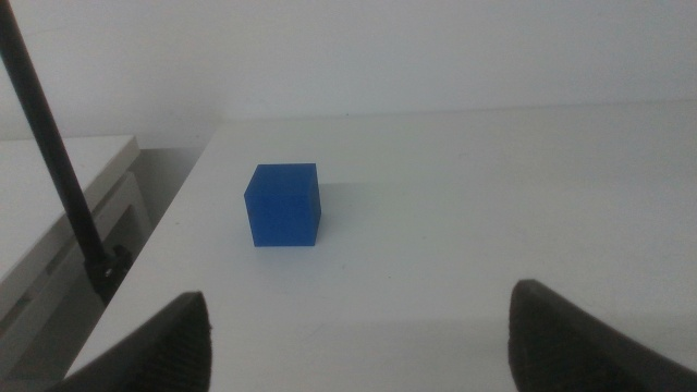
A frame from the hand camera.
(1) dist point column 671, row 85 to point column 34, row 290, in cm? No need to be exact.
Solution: around 72 cm
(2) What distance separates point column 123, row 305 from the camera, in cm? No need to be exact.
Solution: around 35 cm
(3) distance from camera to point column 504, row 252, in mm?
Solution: around 373 mm
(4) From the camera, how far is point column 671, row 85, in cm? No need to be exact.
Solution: around 60 cm
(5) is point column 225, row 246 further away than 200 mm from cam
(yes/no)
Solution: yes
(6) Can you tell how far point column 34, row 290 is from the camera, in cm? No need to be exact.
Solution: around 42 cm
